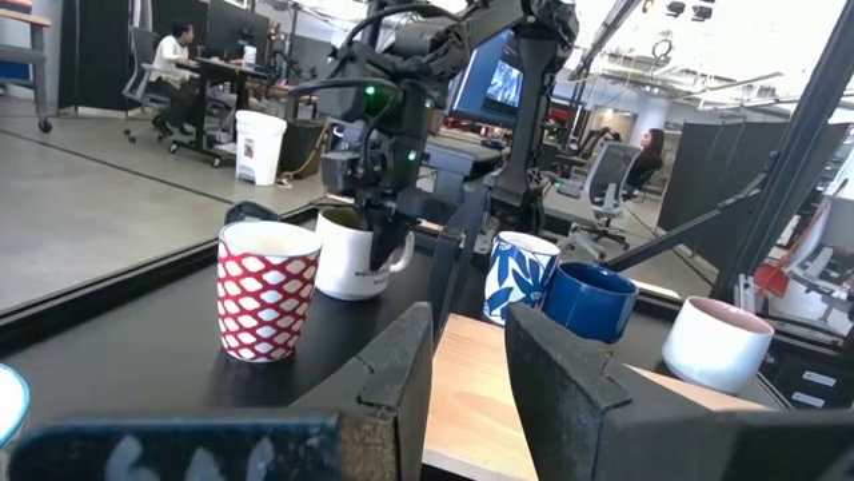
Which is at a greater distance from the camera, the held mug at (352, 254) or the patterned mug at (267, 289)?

held mug

